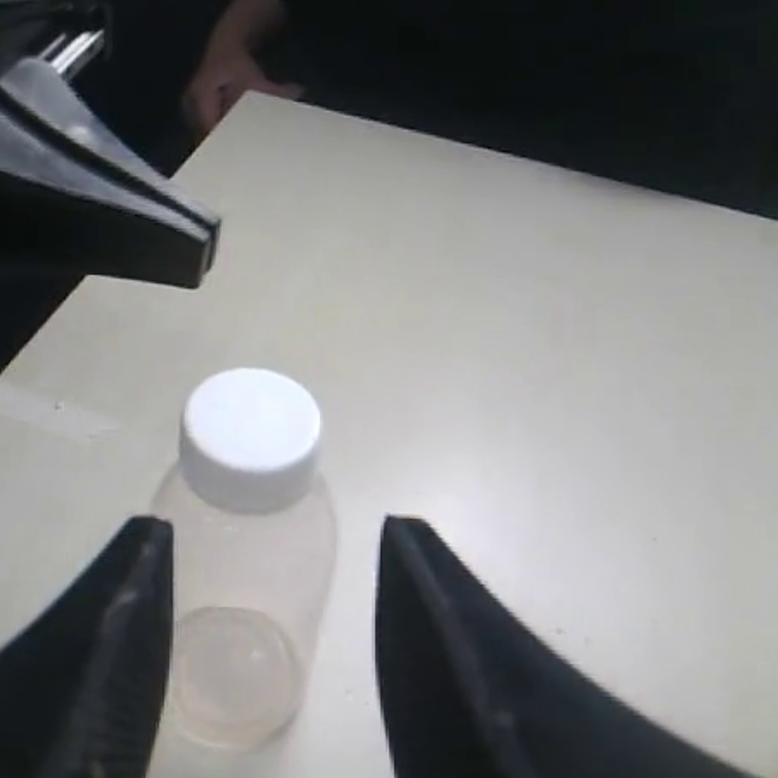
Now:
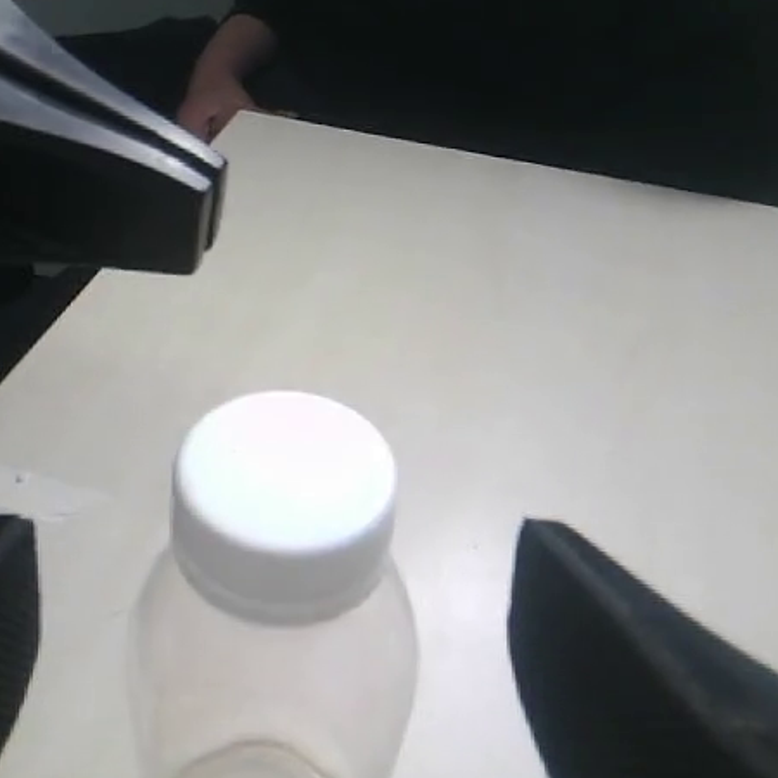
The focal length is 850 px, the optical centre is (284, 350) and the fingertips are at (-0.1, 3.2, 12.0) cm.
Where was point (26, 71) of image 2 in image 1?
[94, 159]
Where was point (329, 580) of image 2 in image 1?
[275, 487]
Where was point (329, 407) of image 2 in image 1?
[282, 382]
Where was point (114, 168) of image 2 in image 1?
[149, 226]
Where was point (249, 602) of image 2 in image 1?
[226, 500]
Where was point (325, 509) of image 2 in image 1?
[275, 445]
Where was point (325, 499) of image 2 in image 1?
[275, 439]
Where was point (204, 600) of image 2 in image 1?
[199, 499]
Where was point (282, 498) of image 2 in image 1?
[249, 438]
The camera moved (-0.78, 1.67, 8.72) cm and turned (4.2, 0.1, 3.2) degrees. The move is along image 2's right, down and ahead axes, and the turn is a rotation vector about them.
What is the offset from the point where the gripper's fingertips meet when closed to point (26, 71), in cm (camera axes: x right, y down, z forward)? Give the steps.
Same point in image 1: (94, 159)
Lens distortion: small
With the camera's turn undone = (94, 159) rotated by (-4.2, -0.1, -3.2) degrees = (86, 234)
Parallax in y = 234 − 71 = 163 px
Pixels from centre = 234 − 350 = -116 px
Depth = (focal length × move down − pixels from centre × move ahead) / parallax = (850 × 1.67 − (-116) × 8.72) / 163 = (1419.5 − (-1011.52)) / 163 = 2431.02 / 163 = 14.9 cm
Right of the camera = (x − centre x) × depth / focal length = (26 − 284) × 14.9 / 850 = -4.5 cm
Down from the camera = (y − centre y) × depth / focal length = (71 − 350) × 14.9 / 850 = -4.9 cm
Offset = (right, down, depth) − fingertips = (-4.5, -4.9, 14.9) − (-0.1, 3.2, 12.0) = (-4.4, -8.1, 2.9) cm
Would closing now pinch that exact spot? no
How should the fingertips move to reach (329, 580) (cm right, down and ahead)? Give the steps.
Same point in image 1: (275, 487)
Lens distortion: small
With the camera's turn undone = (275, 487) rotated by (-4.2, -0.1, -3.2) degrees = (283, 552)
Parallax in x = 283 − 329 = -46 px
Pixels from centre = 283 − 284 = -1 px
Depth = (focal length × move right − pixels from centre × move ahead) / parallax = (850 × (-0.78) − (-1) × 8.72) / (-46) = (-663 − (-8.72)) / (-46) = -654.28 / (-46) = 14.2 cm
Right of the camera = (x − centre x) × depth / focal length = (329 − 284) × 14.2 / 850 = 0.8 cm
Down from the camera = (y − centre y) × depth / focal length = (580 − 350) × 14.2 / 850 = 3.8 cm
Offset = (right, down, depth) − fingertips = (0.8, 3.8, 14.2) − (-0.1, 3.2, 12.0) = (0.9, 0.6, 2.2) cm
Would closing now pinch that exact spot? no
